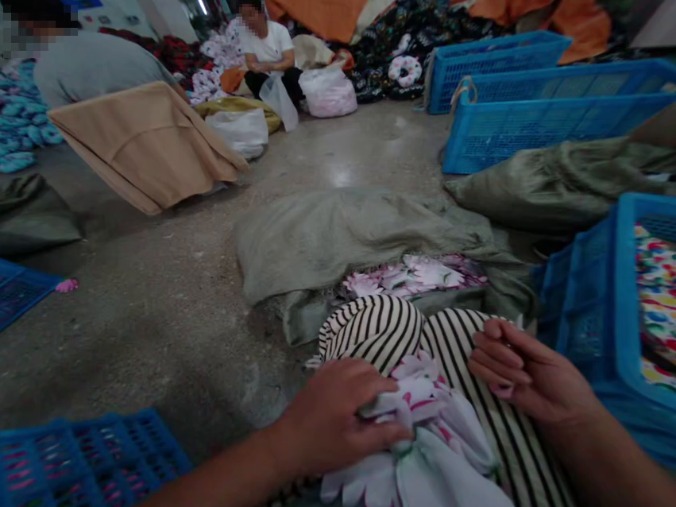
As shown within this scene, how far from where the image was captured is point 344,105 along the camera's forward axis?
177.4 centimetres

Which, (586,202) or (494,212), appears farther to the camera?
(494,212)

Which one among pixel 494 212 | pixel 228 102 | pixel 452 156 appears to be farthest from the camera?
pixel 228 102

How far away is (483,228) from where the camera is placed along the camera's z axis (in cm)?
77.3

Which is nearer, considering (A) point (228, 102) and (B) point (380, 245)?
(B) point (380, 245)

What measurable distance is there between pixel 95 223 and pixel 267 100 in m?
1.56

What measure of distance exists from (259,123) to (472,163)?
126.4 cm

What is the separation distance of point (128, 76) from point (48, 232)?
1033mm

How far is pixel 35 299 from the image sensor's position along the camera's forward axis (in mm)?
970

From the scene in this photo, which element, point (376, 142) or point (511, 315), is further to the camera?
point (376, 142)

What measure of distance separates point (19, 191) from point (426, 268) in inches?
75.39

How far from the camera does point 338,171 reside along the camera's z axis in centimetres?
133.7

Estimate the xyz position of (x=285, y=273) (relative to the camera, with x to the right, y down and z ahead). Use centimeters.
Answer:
(-14.0, 6.8, 64.3)

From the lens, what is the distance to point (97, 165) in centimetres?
86.8

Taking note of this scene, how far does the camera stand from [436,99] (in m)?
1.61

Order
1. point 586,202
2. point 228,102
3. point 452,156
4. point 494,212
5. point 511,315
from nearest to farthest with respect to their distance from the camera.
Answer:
point 511,315, point 586,202, point 494,212, point 452,156, point 228,102

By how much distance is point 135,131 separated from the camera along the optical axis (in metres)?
0.82

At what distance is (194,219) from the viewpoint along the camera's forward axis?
1.19 meters

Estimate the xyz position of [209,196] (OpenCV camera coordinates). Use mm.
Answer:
(-771, -454, 1367)

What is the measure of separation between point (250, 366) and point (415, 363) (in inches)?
23.18

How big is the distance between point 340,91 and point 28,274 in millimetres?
2368

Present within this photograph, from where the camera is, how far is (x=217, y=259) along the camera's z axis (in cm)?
101.1

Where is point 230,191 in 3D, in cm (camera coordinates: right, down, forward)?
(-63.1, -47.7, 133.8)
